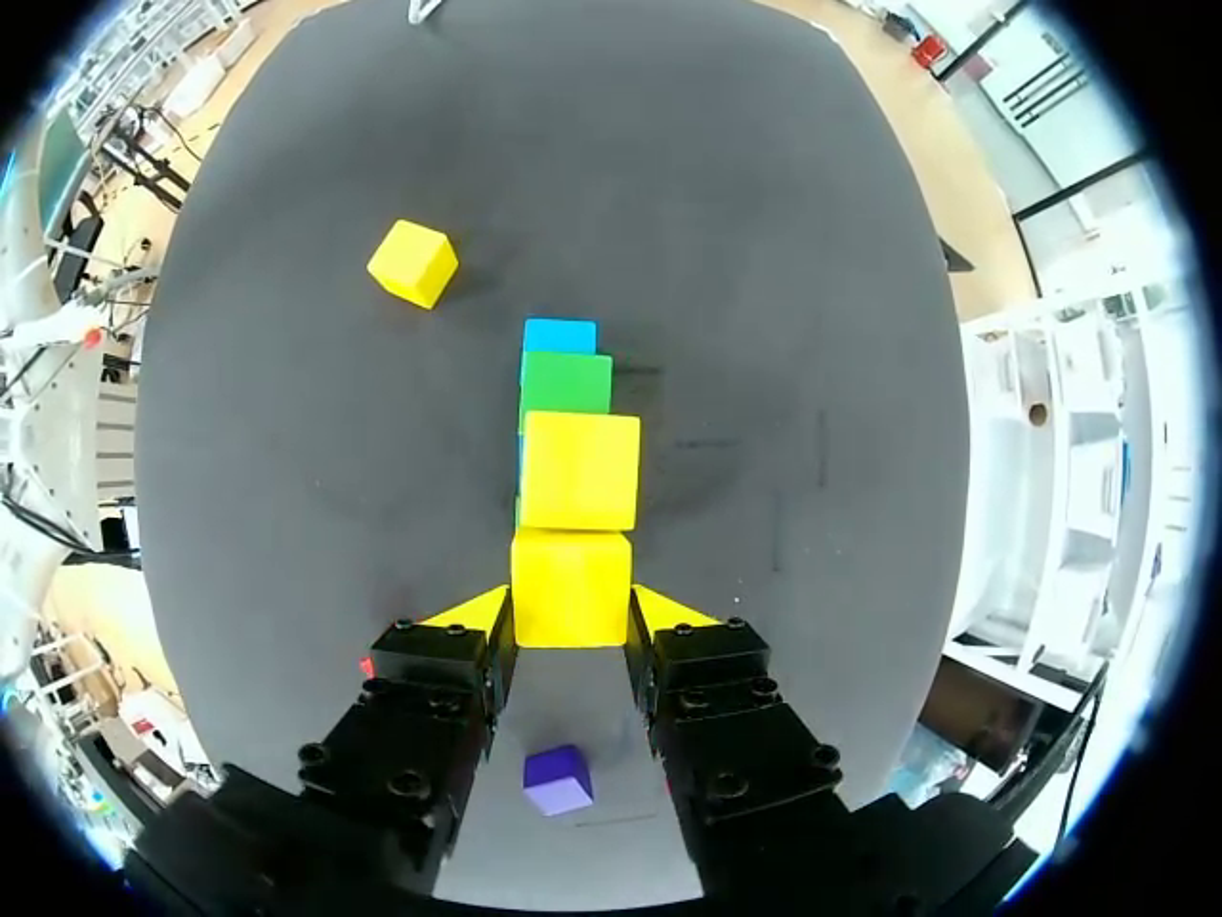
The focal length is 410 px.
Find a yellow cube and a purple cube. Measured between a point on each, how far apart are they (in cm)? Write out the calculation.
Yellow cube: at (569, 585), depth ≈ 9.8 cm
Purple cube: at (558, 780), depth ≈ 16.0 cm
Difference across the image ≈ 14.3 cm
Depth difference = 16.0 - 9.8 = 6.2 cm
Total distance = √(difference across the image² + depth difference²) = √(14.3² + 6.2²) = 15.6 cm
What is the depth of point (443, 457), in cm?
18.5
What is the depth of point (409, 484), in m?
0.184
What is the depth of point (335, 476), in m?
0.181
